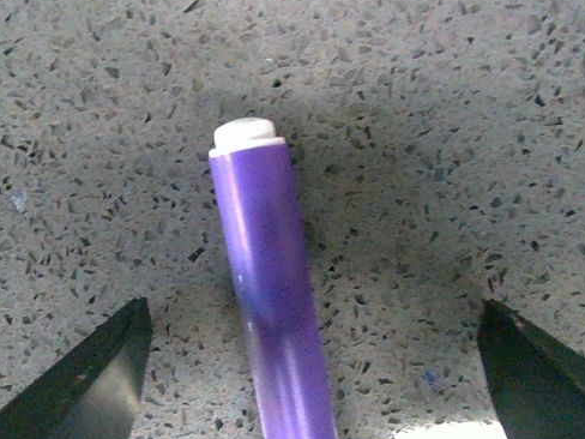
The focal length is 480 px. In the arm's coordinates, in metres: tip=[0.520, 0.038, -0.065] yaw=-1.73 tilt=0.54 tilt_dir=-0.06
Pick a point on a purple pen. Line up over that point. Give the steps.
Purple pen: at (278, 334)
Where the gripper would land: (307, 320)
Offset right in the picture ≈ -0.006 m
Offset up in the picture ≈ -0.001 m
Picture right, in the arm's axes = (cos(yaw), sin(yaw)) = (cos(-1.73), sin(-1.73)) = (-0.159, -0.987)
Picture up, in the arm's axes = (-sin(yaw), cos(yaw)) = (0.987, -0.159)
Move = offset right * picture right + offset up * picture up = -0.006 * (-0.159, -0.987) + (-0.001) * (0.987, -0.159) = (0.000, 0.006) m
Goal = tip + move = (0.520, 0.038) + (0.000, 0.006) = (0.520, 0.044) m
Length of the move = sqrt(0.000^2 + 0.006^2) = 0.006 m
Lined up before the move (within 0.02 m)? 0.006 < 0.02, so yes
